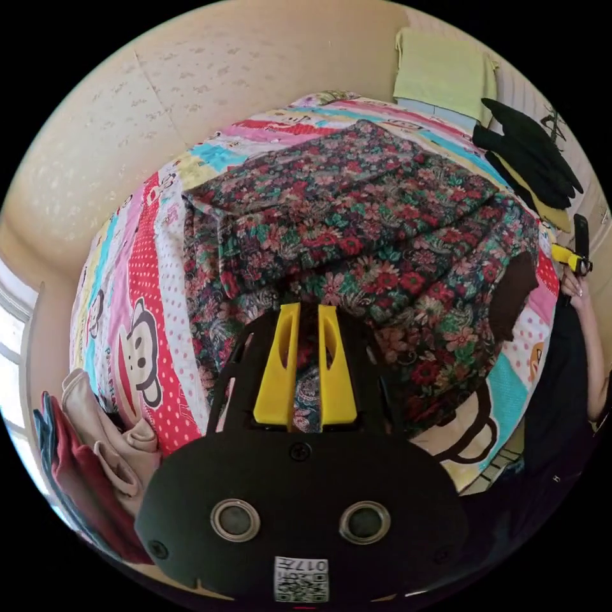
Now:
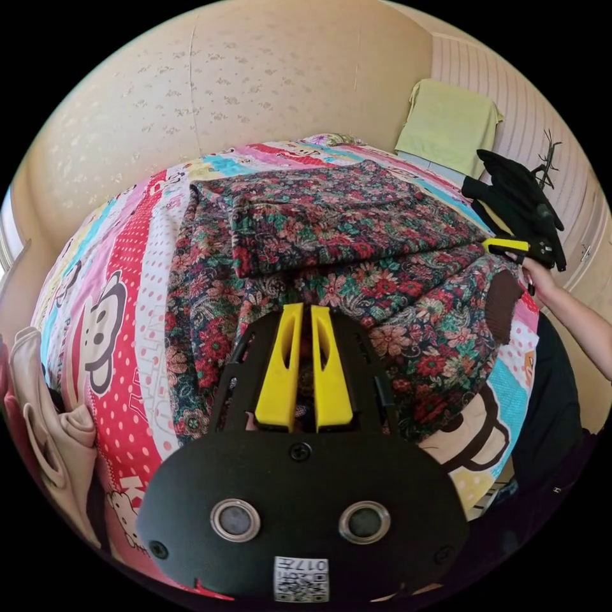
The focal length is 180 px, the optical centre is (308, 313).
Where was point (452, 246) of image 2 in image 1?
[460, 218]
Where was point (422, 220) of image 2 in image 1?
[425, 191]
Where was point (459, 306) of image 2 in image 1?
[459, 305]
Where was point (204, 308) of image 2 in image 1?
[218, 330]
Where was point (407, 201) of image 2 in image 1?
[407, 167]
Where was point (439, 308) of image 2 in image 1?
[438, 309]
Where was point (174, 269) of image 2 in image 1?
[189, 296]
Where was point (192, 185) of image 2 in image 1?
[183, 196]
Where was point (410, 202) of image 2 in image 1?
[410, 168]
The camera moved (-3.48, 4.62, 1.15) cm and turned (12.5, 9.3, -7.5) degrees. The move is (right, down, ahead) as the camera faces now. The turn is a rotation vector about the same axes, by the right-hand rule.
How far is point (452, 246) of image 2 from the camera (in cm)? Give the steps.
Match in image 1: (460, 218)
Lens distortion: too large to triangulate
Estimated depth ≈ 22.0 cm
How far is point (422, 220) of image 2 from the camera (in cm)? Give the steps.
Match in image 1: (425, 191)
Lens distortion: too large to triangulate
Estimated depth ≈ 25.7 cm
